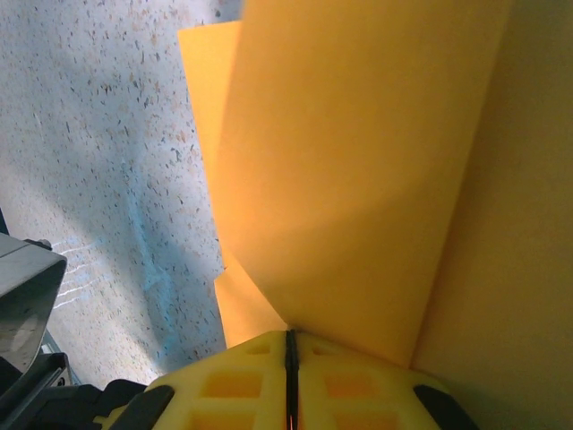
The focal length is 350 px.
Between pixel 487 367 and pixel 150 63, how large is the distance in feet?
0.375

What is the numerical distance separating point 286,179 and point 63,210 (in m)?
0.218

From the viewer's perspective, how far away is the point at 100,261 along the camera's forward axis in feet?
0.671

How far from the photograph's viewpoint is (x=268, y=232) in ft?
0.284

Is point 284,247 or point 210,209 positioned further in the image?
point 210,209

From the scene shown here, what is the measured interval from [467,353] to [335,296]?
0.090 feet

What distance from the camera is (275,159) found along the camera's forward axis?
7.8 centimetres

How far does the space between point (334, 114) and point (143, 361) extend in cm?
19.2

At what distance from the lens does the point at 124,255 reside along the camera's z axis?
0.172 m

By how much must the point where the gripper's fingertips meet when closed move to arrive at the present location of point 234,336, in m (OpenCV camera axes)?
(-0.019, 0.004, 0.021)

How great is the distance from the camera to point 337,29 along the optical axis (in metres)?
0.059

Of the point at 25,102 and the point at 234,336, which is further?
the point at 25,102

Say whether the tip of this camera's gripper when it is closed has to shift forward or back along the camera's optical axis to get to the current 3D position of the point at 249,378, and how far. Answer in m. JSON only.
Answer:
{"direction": "back", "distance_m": 0.024}

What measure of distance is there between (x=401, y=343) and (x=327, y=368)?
16 millimetres

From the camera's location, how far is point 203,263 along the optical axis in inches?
4.63

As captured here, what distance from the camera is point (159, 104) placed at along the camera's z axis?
0.356 ft

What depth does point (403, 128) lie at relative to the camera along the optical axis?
0.185ft

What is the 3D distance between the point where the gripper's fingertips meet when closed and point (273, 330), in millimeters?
8

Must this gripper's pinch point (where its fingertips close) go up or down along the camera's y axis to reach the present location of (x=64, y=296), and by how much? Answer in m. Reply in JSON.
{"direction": "down", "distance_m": 0.038}

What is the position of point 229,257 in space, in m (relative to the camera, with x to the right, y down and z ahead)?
(-0.017, 0.011, 0.103)

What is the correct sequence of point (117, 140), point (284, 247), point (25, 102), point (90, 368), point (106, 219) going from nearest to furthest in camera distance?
point (284, 247) → point (117, 140) → point (106, 219) → point (25, 102) → point (90, 368)

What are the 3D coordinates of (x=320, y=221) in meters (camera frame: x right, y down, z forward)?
(0.007, 0.001, 0.074)

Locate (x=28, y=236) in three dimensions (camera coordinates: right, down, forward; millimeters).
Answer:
(-283, 20, 378)

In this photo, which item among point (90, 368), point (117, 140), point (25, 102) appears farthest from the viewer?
point (90, 368)

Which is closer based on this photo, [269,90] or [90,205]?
[269,90]

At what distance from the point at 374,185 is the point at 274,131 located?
26 millimetres

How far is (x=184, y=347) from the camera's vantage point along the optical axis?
0.492 feet
